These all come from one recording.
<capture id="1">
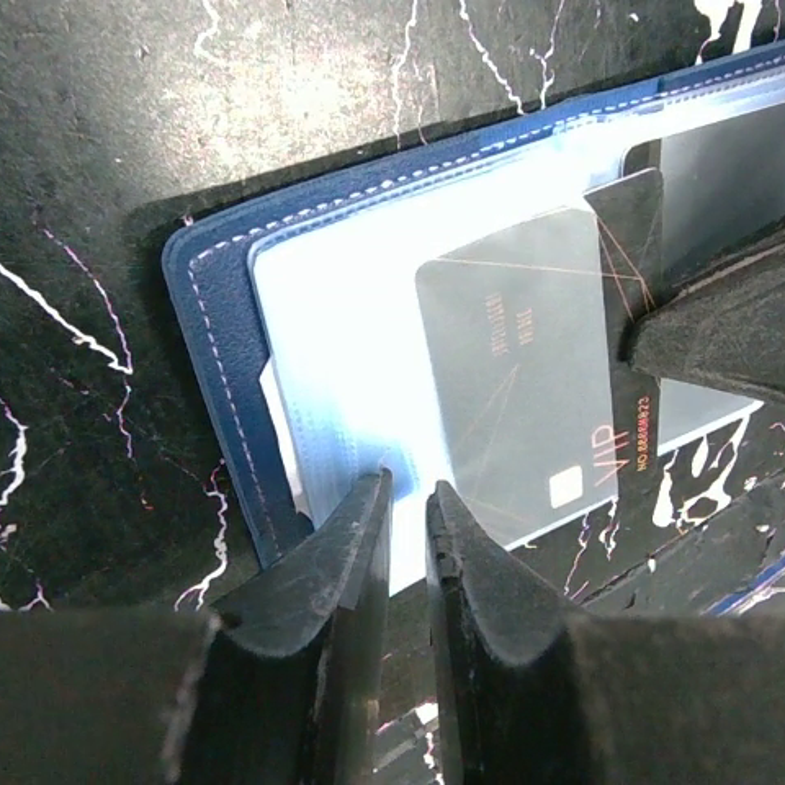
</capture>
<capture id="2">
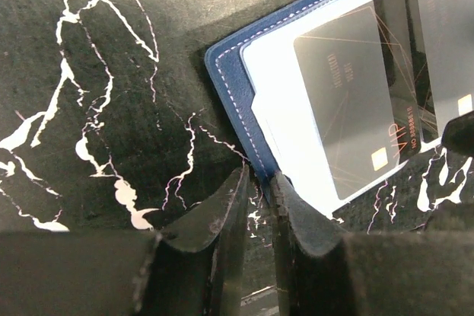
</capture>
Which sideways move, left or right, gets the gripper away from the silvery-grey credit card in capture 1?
left
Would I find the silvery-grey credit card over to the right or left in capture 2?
right
